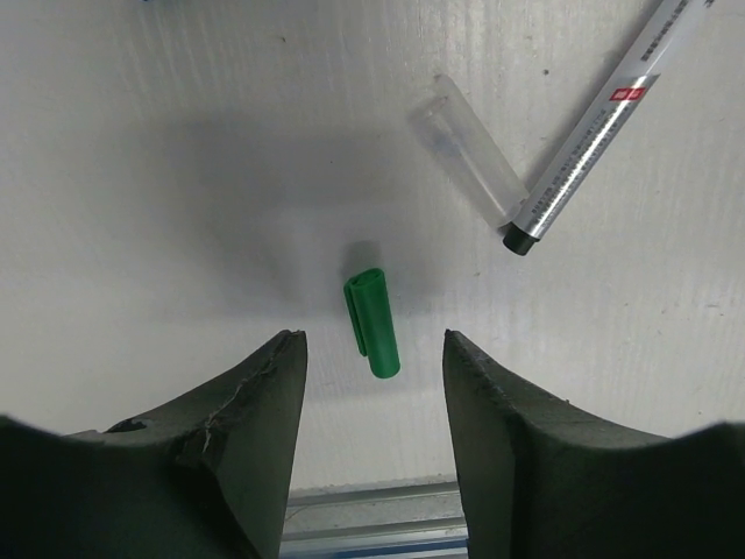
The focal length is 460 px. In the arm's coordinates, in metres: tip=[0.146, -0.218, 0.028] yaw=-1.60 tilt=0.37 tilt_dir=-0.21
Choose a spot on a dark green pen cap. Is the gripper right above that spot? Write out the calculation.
Dark green pen cap: at (366, 294)
Where the gripper would land: (372, 328)
Error right in the image ≈ -0.001 m
Error up in the image ≈ 0.014 m
Image right, in the arm's axes = (cos(yaw), sin(yaw)) = (cos(-1.60), sin(-1.60)) = (-0.029, -1.000)
Image up, in the arm's axes = (-sin(yaw), cos(yaw)) = (1.000, -0.029)
Move = error right × image right + error up × image up = -0.001 × (-0.029, -1.000) + 0.014 × (1.000, -0.029) = (0.014, 0.001) m
New position = tip + move = (0.146, -0.218) + (0.014, 0.001) = (0.160, -0.217) m
Length of the move = √(0.014² + 0.001²) = 0.014 m
Lined up (within 0.02 m)? 0.014 < 0.02, so yes
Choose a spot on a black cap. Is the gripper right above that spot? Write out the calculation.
Black cap: at (518, 241)
Where the gripper would land: (372, 328)
Error right in the image ≈ 0.045 m
Error up in the image ≈ 0.031 m
Image right, in the arm's axes = (cos(yaw), sin(yaw)) = (cos(-1.60), sin(-1.60)) = (-0.029, -1.000)
Image up, in the arm's axes = (-sin(yaw), cos(yaw)) = (1.000, -0.029)
Move = error right × image right + error up × image up = 0.045 × (-0.029, -1.000) + 0.031 × (1.000, -0.029) = (0.030, -0.046) m
New position = tip + move = (0.146, -0.218) + (0.030, -0.046) = (0.176, -0.264) m
Length of the move = √(0.030² + (-0.046)²) = 0.055 m
Lined up (within 0.02 m)? 0.055 ≥ 0.02, so no
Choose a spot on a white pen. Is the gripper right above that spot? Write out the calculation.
White pen: at (676, 18)
Where the gripper would land: (372, 328)
Error right in the image ≈ 0.075 m
Error up in the image ≈ 0.091 m
Image right, in the arm's axes = (cos(yaw), sin(yaw)) = (cos(-1.60), sin(-1.60)) = (-0.029, -1.000)
Image up, in the arm's axes = (-sin(yaw), cos(yaw)) = (1.000, -0.029)
Move = error right × image right + error up × image up = 0.075 × (-0.029, -1.000) + 0.091 × (1.000, -0.029) = (0.089, -0.078) m
New position = tip + move = (0.146, -0.218) + (0.089, -0.078) = (0.235, -0.296) m
Length of the move = √(0.089² + (-0.078)²) = 0.118 m
Lined up (within 0.02 m)? 0.118 ≥ 0.02, so no
